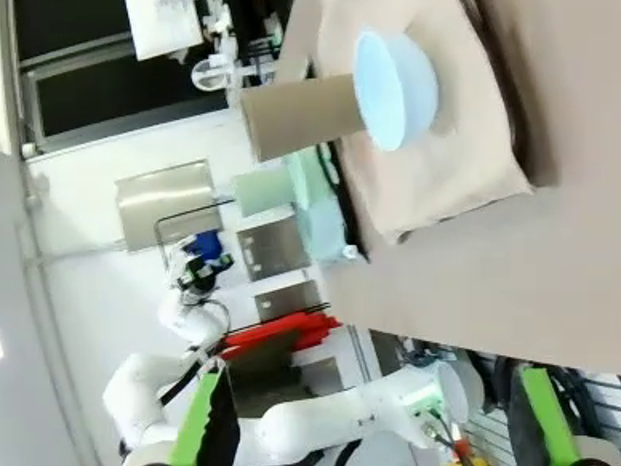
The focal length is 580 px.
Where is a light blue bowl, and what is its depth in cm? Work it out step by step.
Pixel: (394, 76)
Opposite edges: (395, 34), (395, 148)
Apparent span = 148 − 34 = 114 px
Real span ≈ 10.3 cm
Distance from the camera = focal length × real span ÷ apparent span = 580 × 10.3 ÷ 114 = 52.4 cm
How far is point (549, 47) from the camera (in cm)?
36.7
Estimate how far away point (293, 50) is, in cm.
106.1
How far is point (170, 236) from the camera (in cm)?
450.4
